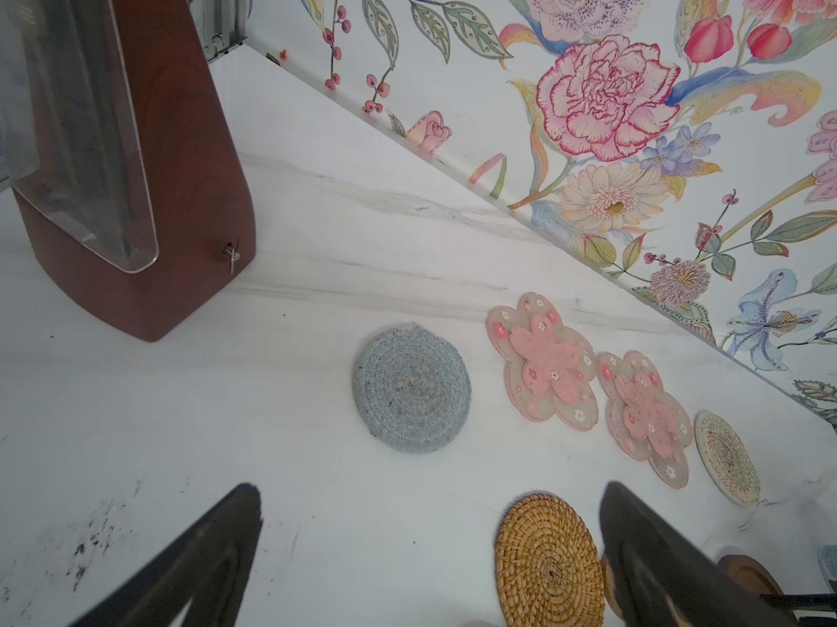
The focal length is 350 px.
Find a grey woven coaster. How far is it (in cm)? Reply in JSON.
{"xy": [409, 380], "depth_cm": 30.4}
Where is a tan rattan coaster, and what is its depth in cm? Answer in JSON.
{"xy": [549, 569], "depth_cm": 28.2}
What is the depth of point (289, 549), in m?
0.219
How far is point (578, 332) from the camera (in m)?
0.444
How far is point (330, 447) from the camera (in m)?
0.256
